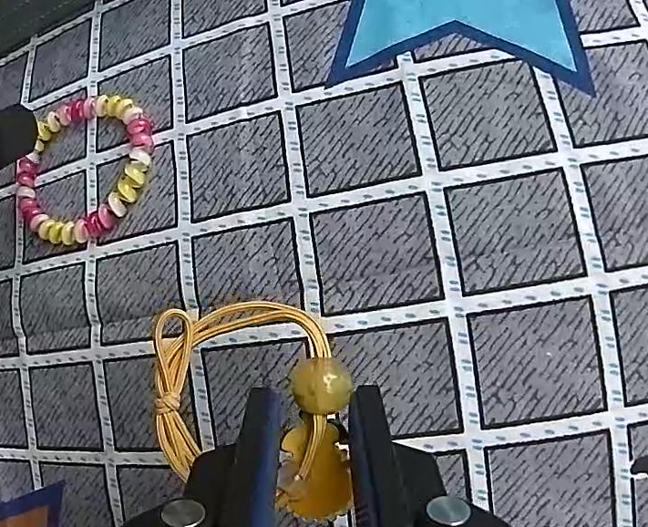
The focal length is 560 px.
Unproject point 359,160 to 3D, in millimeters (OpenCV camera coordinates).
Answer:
(11, -33, 176)

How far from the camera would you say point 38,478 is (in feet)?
0.643

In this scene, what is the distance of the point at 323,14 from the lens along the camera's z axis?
18.9 cm

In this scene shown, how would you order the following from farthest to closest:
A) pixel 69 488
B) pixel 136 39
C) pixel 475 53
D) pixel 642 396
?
pixel 136 39, pixel 69 488, pixel 475 53, pixel 642 396

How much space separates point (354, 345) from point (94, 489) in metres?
0.115

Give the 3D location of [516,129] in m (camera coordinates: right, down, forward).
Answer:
(0.059, -0.041, 0.163)

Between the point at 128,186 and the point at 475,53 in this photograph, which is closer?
the point at 475,53

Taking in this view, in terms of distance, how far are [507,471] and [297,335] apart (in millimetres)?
75

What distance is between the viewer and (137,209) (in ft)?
0.654

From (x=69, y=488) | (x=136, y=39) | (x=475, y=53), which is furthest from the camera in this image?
(x=136, y=39)

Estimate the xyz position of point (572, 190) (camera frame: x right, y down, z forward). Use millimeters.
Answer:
(74, -22, 154)

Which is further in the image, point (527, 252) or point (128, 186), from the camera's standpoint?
point (128, 186)

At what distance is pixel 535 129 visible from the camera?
0.161 metres

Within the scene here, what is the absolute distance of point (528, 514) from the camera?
14.3 cm

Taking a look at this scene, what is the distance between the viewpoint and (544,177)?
157mm

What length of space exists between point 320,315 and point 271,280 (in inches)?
0.81

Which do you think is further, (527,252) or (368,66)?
(368,66)

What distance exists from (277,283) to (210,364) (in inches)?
1.38

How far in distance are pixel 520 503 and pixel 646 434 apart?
0.138ft

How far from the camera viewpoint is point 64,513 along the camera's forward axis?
189mm

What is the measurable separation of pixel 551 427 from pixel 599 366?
0.022 m

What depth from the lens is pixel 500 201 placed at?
16.0cm

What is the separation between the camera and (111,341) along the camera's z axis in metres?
0.193
